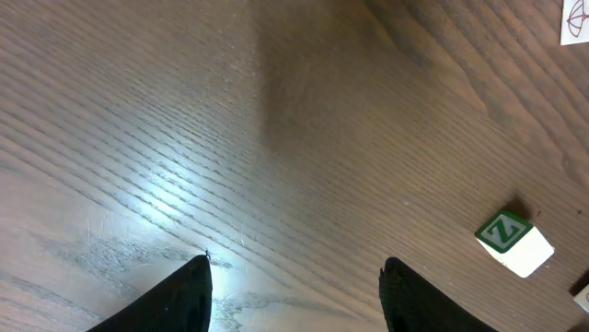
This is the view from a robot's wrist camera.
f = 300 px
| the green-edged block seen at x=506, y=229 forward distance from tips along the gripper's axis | 10.4 centimetres. |
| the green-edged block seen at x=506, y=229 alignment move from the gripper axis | Right by 15.4 centimetres, then down by 6.4 centimetres. |
